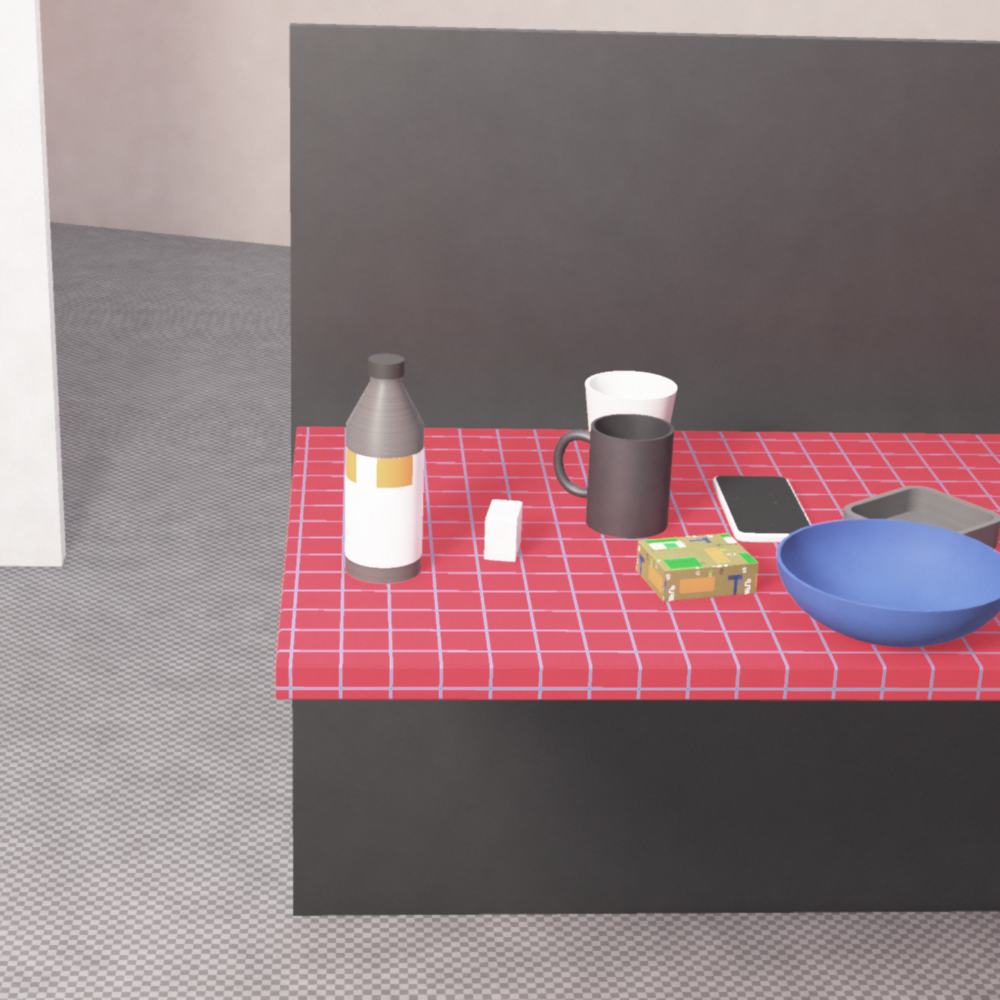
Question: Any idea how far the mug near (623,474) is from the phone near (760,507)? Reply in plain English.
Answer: The mug near (623,474) and the phone near (760,507) sit about 0.16 m from each other.

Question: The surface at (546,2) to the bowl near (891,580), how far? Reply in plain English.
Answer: As the crow flies, the surface at (546,2) to the bowl near (891,580) is 3.53 m.

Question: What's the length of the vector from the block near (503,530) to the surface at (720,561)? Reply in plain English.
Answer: As the crow flies, the block near (503,530) to the surface at (720,561) is 0.19 m.

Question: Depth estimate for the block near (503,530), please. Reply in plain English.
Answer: From the look of it, the block near (503,530) is 1.74 m from the camera.

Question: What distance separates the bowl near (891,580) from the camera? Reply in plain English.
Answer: The distance from the camera to the bowl near (891,580) is 1.71 m.

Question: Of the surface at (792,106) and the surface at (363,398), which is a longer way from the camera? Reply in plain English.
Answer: Of the surface at (792,106) and the surface at (363,398), the camera is farther from the surface at (792,106).

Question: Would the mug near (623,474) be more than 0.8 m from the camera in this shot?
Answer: Yes

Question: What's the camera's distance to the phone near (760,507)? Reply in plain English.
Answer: The camera's distance to the phone near (760,507) comes out to 1.87 m.

